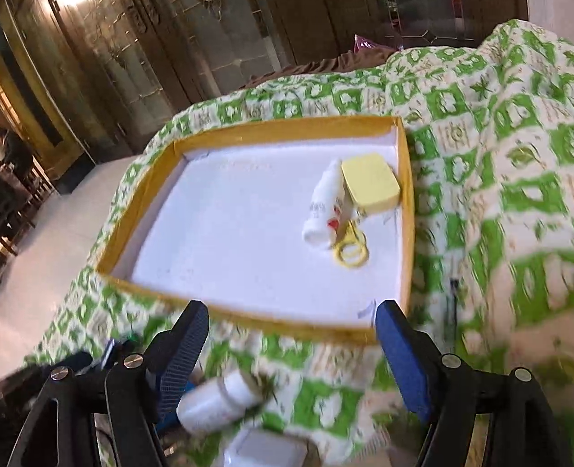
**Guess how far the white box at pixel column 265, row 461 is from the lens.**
12.8 cm

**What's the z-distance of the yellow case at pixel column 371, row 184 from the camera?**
24.8 cm

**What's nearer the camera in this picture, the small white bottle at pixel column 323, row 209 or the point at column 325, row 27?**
the small white bottle at pixel column 323, row 209

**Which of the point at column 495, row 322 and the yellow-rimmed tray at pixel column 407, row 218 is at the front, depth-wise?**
the point at column 495, row 322

